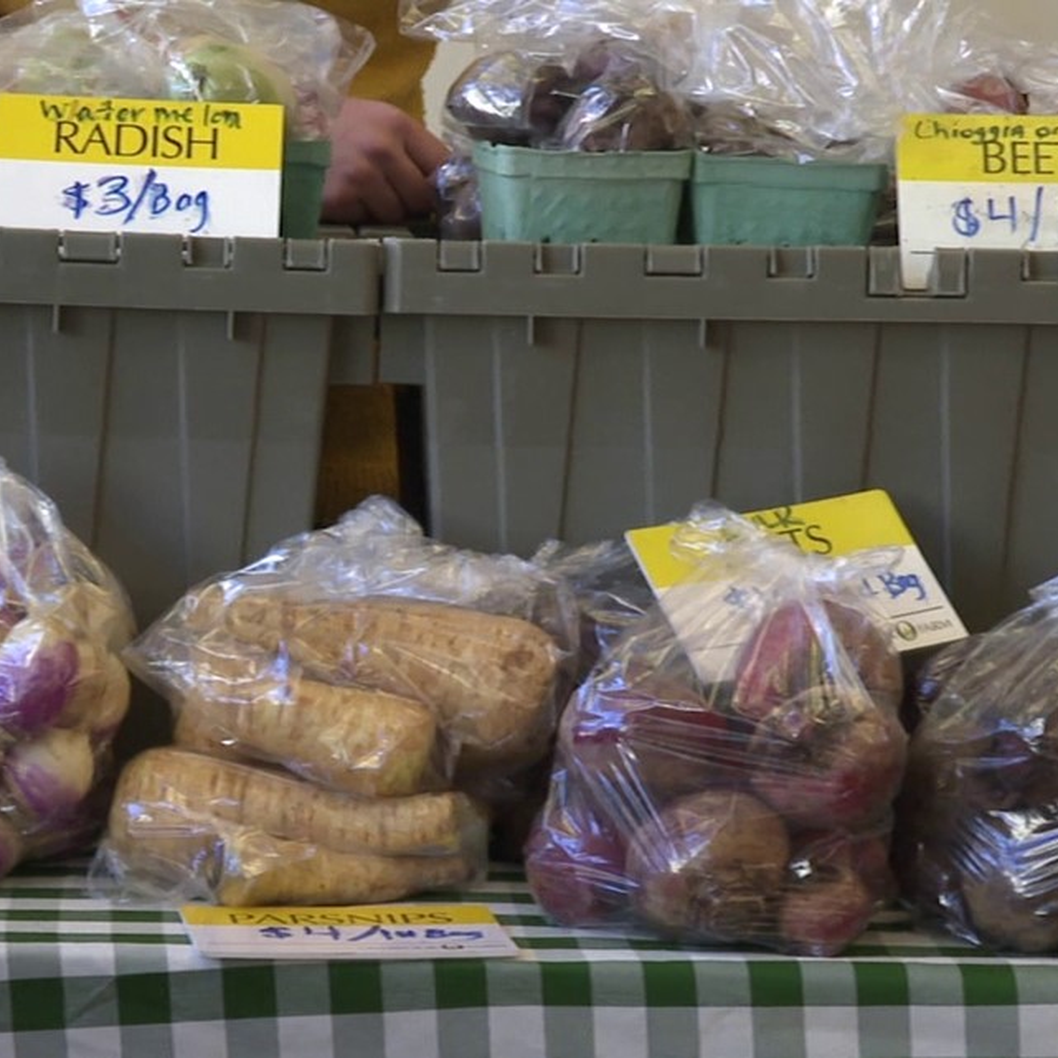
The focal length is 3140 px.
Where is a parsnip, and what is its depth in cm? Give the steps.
Location: (289, 811)
Edge pixels: (119, 788), (484, 832)
Size in the image = √((484 - 119)² + (832 - 788)²) = 368 px
Actual size ≈ 20.2 cm
Distance from the camera = focal length · actual size / size in the image = 3140 · 20.2 / 368 = 172.4 cm
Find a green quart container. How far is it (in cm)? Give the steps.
Location: (580, 195)
Edge pixels: (479, 192), (684, 197)
Size in the image = √((684 - 479)² + (197 - 192)²) = 205 px
Actual size ≈ 11.9 cm
Distance from the camera = focal length · actual size / size in the image = 3140 · 11.9 / 205 = 182.3 cm
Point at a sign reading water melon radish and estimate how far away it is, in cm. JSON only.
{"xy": [134, 165], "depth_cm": 181.1}
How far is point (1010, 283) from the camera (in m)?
1.832
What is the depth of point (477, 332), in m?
1.841
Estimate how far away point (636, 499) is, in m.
1.870
